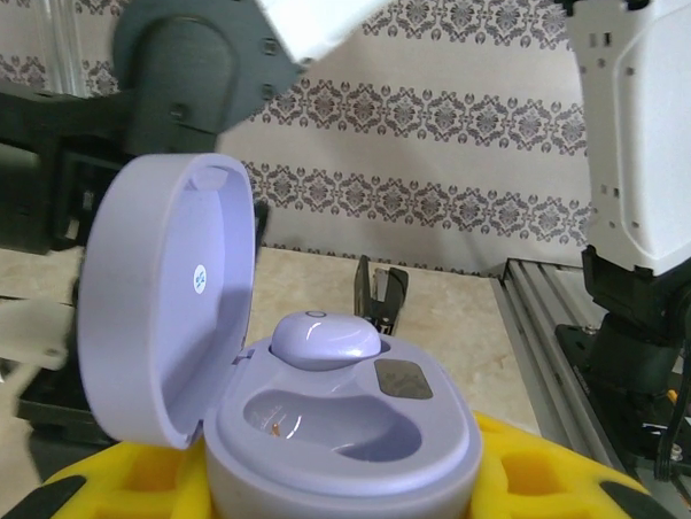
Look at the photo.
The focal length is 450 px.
### Tell me the distance between point <238, 226> and point <660, 271>. I need it in cm.
35.2

### Tell me the distance between point <6, 263> and point <302, 145>. I need it in cm.
42.9

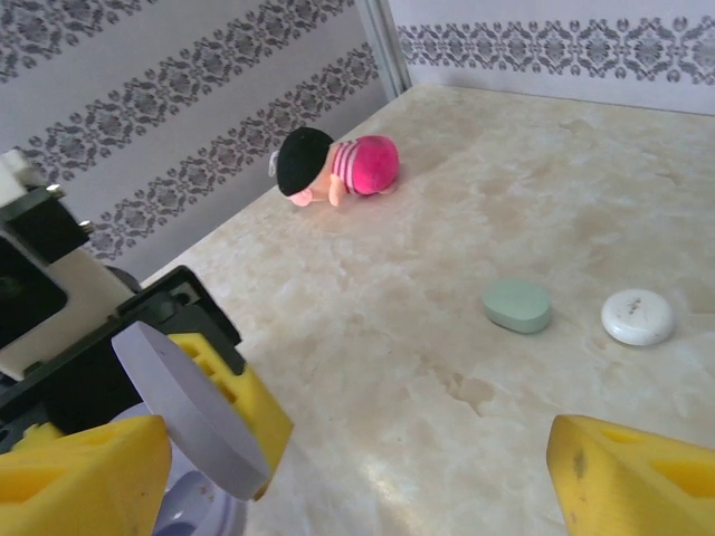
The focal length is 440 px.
### Tell me the distance between point <20, 88> and point <484, 50>. I need it in cm.
64.8

### Tell me the distance between point <43, 478> and point <293, 474>. I need it in cm.
32.8

